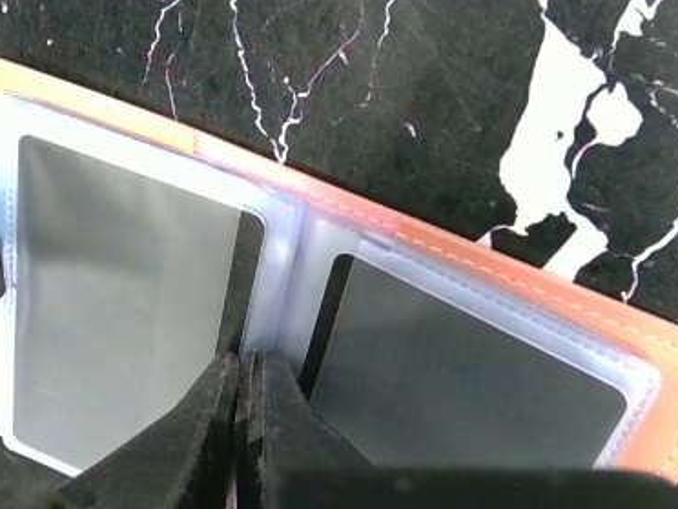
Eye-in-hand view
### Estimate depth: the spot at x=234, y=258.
0.14 metres

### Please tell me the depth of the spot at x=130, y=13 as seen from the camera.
0.14 metres

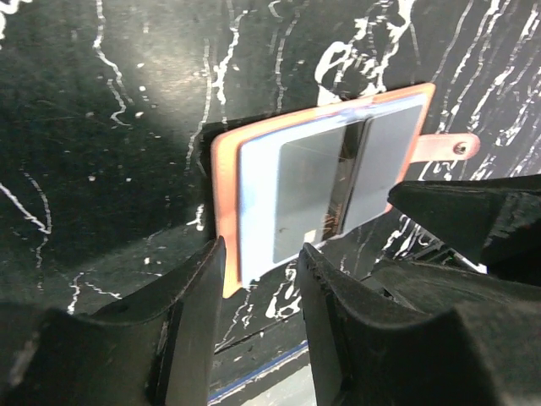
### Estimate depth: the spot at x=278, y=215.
0.18 metres

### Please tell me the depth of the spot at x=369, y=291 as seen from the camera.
0.09 metres

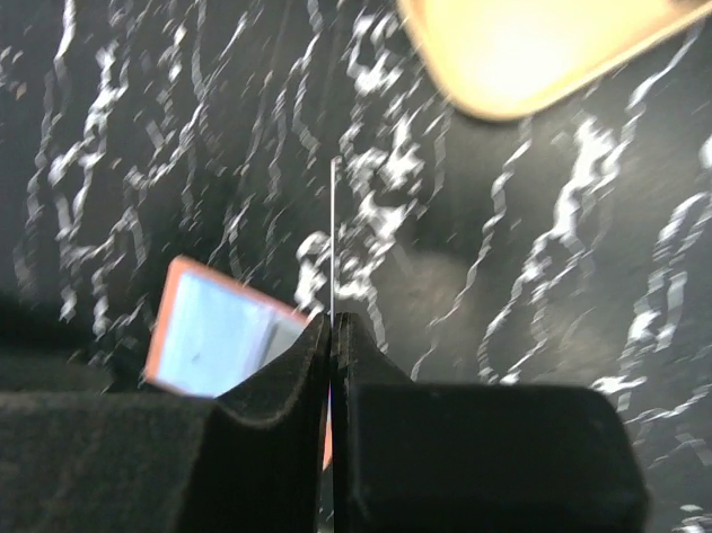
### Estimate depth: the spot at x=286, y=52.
0.27 metres

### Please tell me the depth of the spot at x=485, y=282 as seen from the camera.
0.26 metres

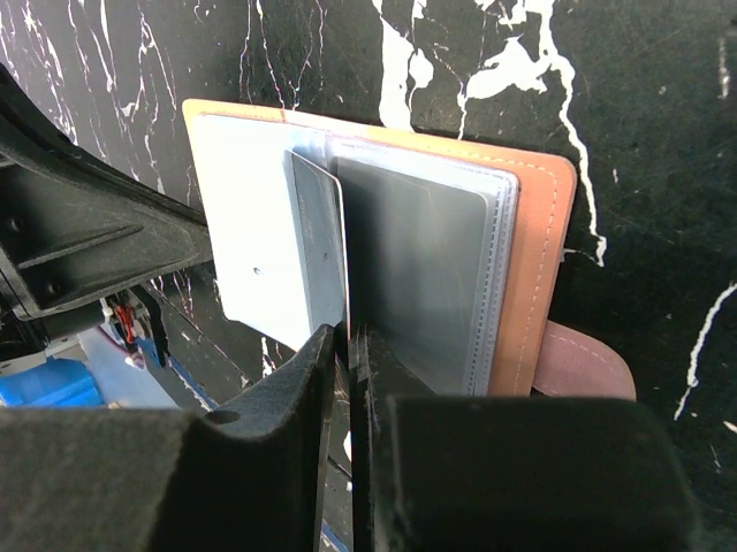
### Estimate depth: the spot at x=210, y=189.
0.19 metres

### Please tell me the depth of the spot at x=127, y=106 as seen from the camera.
0.25 metres

